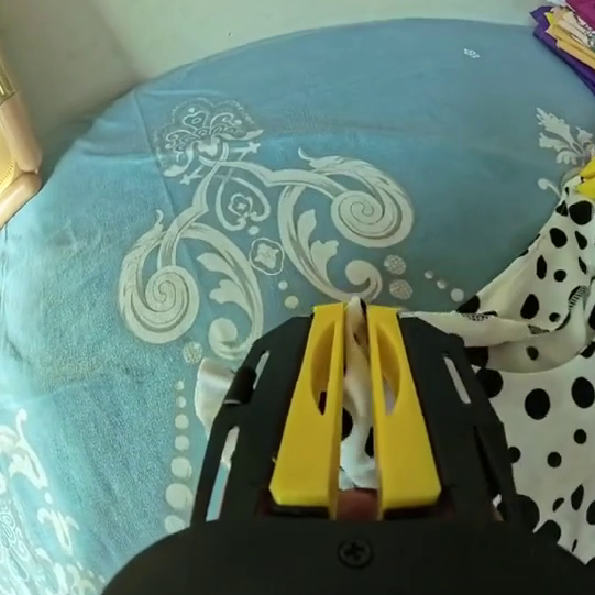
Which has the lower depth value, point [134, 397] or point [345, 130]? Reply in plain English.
That's point [134, 397].

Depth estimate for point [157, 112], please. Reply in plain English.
About 31.6cm from the camera.

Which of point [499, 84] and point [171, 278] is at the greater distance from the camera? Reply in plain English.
Probably point [499, 84].

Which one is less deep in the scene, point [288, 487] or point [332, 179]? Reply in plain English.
The nearer one is point [288, 487].

